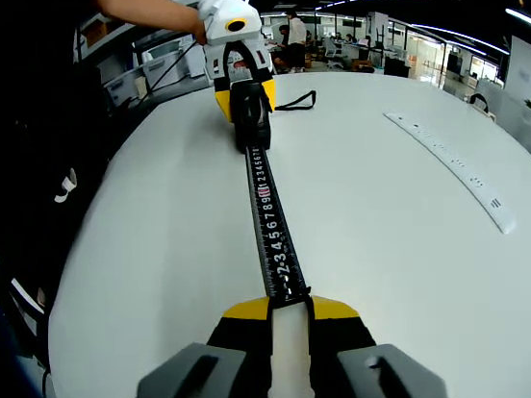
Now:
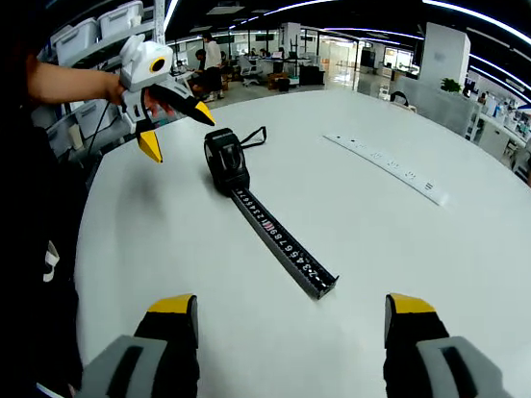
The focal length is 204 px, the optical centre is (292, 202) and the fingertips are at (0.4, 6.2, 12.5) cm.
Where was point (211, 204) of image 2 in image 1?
[225, 157]
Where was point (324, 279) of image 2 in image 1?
[293, 284]
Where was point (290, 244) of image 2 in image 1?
[276, 221]
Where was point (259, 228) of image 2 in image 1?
[252, 192]
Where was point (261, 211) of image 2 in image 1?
[265, 173]
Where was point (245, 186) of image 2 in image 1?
[264, 144]
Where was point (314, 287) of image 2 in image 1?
[272, 289]
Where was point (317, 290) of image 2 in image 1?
[275, 295]
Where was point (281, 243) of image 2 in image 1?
[266, 216]
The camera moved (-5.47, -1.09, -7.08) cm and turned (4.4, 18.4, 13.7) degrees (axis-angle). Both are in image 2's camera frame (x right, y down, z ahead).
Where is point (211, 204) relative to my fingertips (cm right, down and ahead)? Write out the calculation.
In image 1: (225, 157)
Lens distortion: small
With the camera's turn undone = (225, 157) rotated by (-4.4, -18.4, -13.7) degrees = (133, 195)
Shift in x = 133 - 211 = -78 px
Pixels from centre = 133 - 292 = -159 px
Depth = (focal length * move right - pixels from centre * move ahead) / shift = (204 * (-5.47) - (-159) * (-7.08)) / (-78) = (-1115.88 - 1125.72) / (-78) = -2241.6 / (-78) = 28.7 cm
Right of the camera ≈ -12.2 cm
Down from the camera ≈ 0.3 cm
From the fingertips = (right, down, depth) - fingertips = (-12.2, 0.3, 28.7) - (0.4, 6.2, 12.5) = (-12.6, -5.9, 16.2) cm
Is that point where the fingertips would close? no
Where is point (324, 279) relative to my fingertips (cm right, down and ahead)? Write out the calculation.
In image 1: (293, 284)
Lens distortion: small
With the camera's turn undone = (293, 284) rotated by (-4.4, -18.4, -13.7) degrees = (248, 312)
Shift in x = 248 - 324 = -76 px
Pixels from centre = 248 - 292 = -44 px
Depth = (focal length * move right - pixels from centre * move ahead) / shift = (204 * (-5.47) - (-44) * (-7.08)) / (-76) = (-1115.88 - 311.52) / (-76) = -1427.4 / (-76) = 18.8 cm
Right of the camera ≈ 3.1 cm
Down from the camera ≈ 7.6 cm
From the fingertips = (right, down, depth) - fingertips = (3.1, 7.6, 18.8) - (0.4, 6.2, 12.5) = (2.7, 1.4, 6.3) cm
Is that point where the fingertips would close? no
